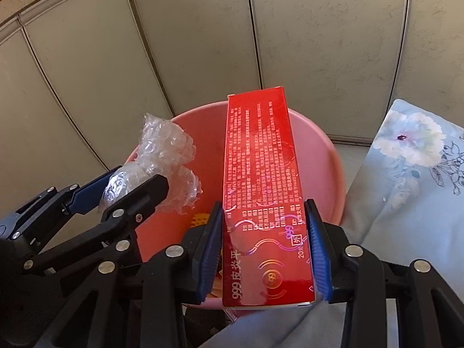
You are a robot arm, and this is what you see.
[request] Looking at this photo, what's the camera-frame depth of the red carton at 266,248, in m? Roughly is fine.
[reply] It's about 0.10 m away.
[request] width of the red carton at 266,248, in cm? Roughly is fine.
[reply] I'd put it at 4 cm.
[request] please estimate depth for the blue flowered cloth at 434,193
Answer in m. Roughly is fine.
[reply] Roughly 0.17 m.
